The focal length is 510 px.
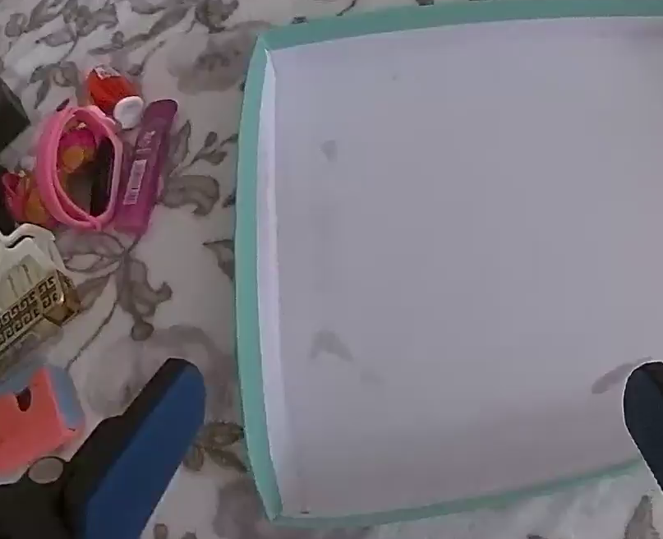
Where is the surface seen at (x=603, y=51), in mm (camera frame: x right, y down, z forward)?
(155, -125, 241)

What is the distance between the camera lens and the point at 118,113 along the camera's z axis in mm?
262

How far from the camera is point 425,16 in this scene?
239 millimetres

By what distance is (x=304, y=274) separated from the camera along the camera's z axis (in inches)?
8.70

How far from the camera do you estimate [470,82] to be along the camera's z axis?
0.246 meters

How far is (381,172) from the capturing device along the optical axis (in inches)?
9.19

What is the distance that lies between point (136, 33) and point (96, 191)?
14.0 cm

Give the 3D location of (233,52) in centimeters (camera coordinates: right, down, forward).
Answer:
(-6.3, -13.0, 28.6)

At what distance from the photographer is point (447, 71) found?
25.1 cm

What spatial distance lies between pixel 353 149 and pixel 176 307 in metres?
0.114

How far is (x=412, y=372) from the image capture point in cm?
19.7

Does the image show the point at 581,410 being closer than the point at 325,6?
Yes

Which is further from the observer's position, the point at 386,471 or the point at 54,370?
the point at 54,370

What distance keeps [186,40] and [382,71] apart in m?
0.138

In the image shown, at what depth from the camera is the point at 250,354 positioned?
18.6cm

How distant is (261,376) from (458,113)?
0.158 m

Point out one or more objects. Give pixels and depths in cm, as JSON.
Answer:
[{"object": "teal-rimmed tray", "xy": [248, 211], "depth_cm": 21.0}]

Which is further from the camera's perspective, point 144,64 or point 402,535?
point 144,64
